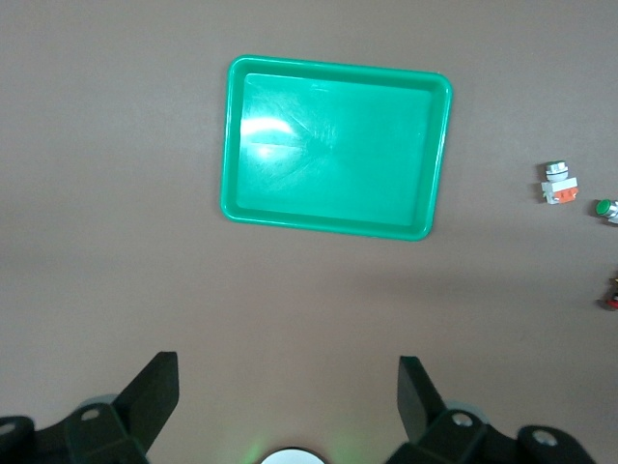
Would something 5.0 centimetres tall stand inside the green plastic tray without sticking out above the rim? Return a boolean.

False

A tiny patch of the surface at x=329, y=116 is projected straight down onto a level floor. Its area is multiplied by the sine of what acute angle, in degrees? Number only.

89

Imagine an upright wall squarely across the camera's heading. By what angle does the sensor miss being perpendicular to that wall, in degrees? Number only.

10

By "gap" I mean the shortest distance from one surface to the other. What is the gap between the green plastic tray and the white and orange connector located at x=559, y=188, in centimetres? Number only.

16.5

